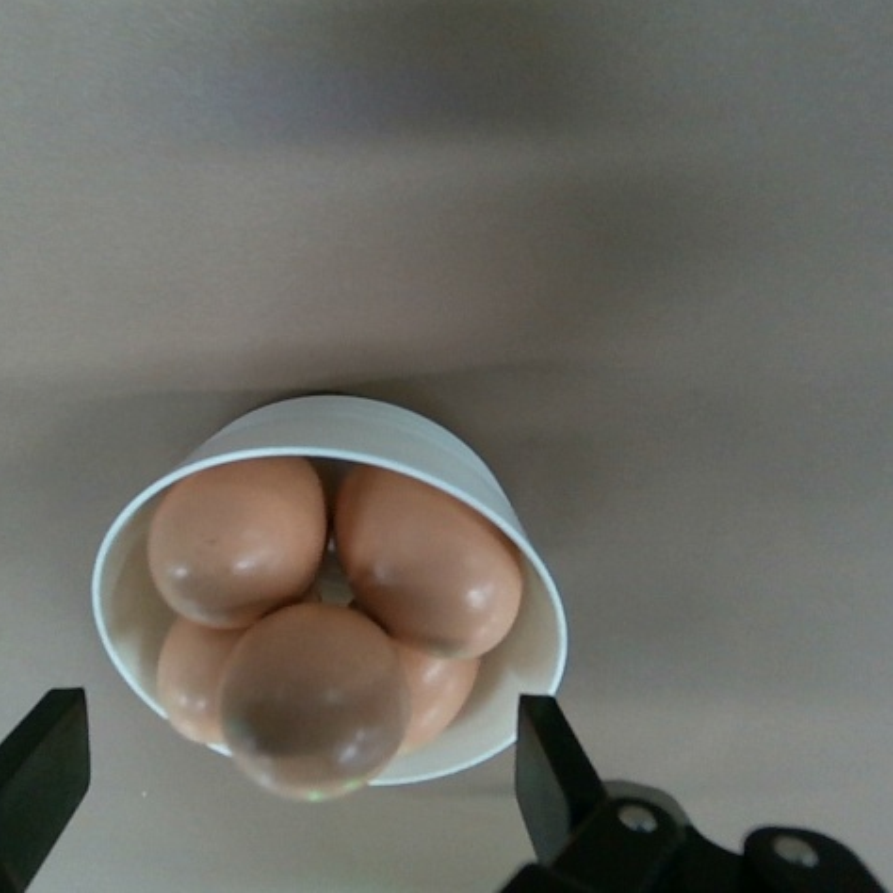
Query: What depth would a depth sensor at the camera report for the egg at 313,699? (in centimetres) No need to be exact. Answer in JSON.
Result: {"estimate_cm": 15}
